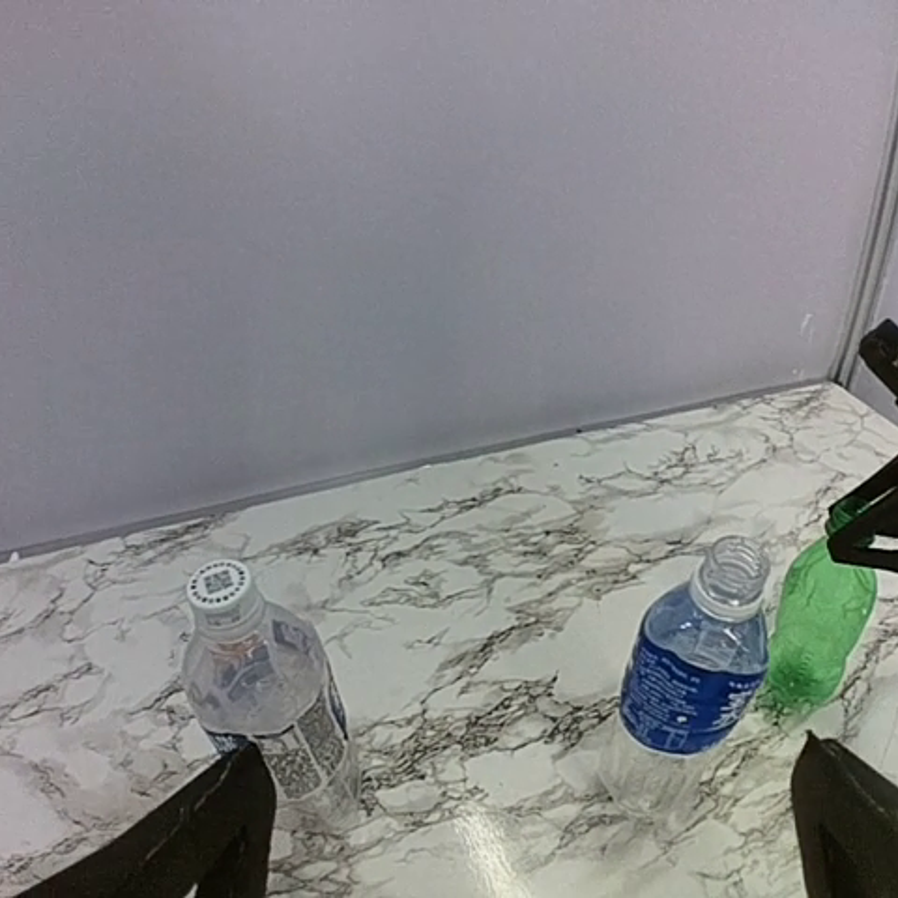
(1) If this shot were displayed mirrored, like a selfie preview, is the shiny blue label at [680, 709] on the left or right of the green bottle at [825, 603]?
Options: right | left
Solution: right
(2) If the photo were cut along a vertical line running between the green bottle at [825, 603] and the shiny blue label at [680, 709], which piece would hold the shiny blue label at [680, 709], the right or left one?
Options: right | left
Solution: left
